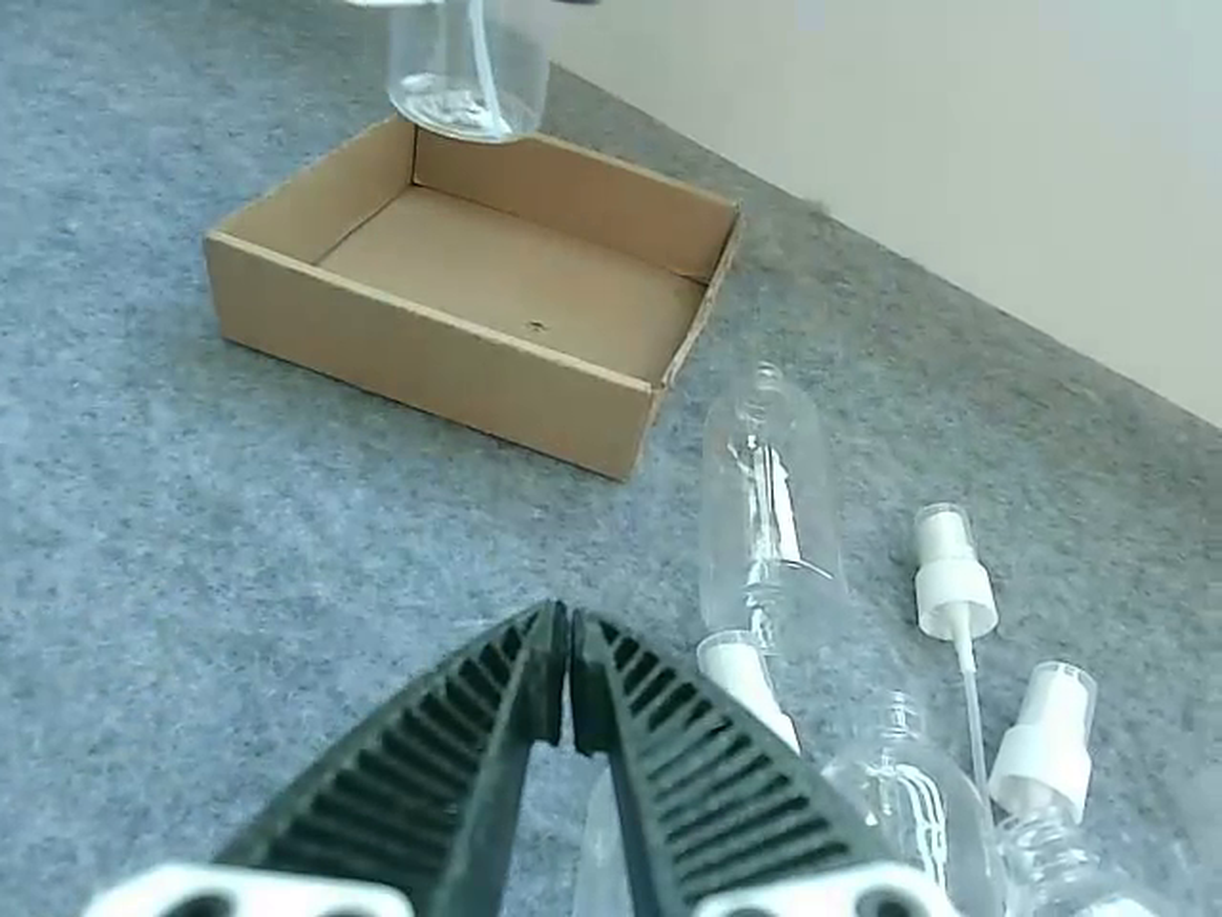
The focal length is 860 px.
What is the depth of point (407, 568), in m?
0.247
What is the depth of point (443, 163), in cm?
39.1
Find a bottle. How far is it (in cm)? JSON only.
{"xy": [902, 782], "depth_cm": 23.1}
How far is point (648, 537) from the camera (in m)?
0.275
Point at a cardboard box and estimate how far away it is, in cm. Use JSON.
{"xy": [520, 291], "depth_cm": 35.8}
